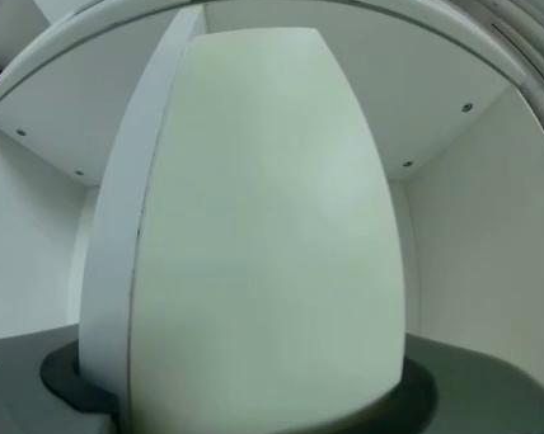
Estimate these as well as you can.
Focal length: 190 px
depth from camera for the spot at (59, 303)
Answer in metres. 0.181
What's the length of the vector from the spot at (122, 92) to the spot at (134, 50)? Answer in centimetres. 4.6
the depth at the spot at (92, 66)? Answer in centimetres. 8.7
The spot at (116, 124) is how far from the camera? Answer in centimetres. 15.1
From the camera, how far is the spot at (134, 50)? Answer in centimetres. 9.0
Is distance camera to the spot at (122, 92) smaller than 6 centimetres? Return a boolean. False
